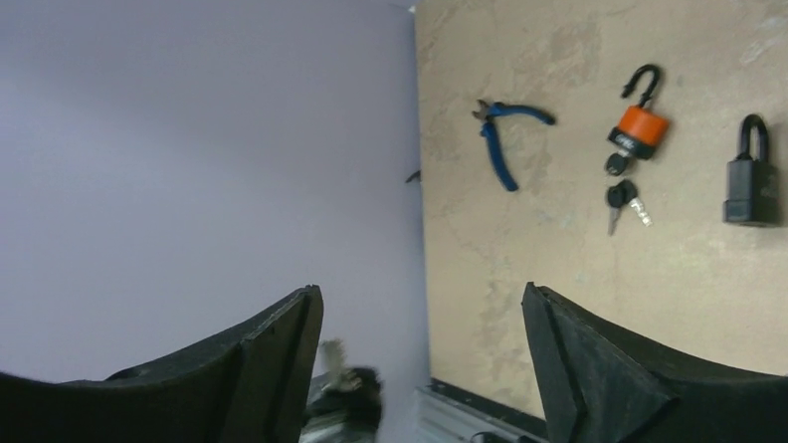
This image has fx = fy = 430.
Which horizontal direction in the frame leads the key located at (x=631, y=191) to the black padlock located at (x=751, y=206)?
A) right
B) left
A
Image-frame direction for moving the orange padlock located at (x=637, y=134) into line with the gripper: left or right?
A) left
B) right
A
Toward the orange padlock located at (x=637, y=134), does the black padlock located at (x=751, y=206) need to move up or down in the image?
A) up
B) down
A
Would 16 centimeters of travel straight ahead put the fingertips further forward than the key?
A) No
B) Yes
A
Will the fingertips go beyond the orange padlock located at (x=637, y=134) if the gripper is pushed forward 50 centimeters?
A) No
B) Yes
B
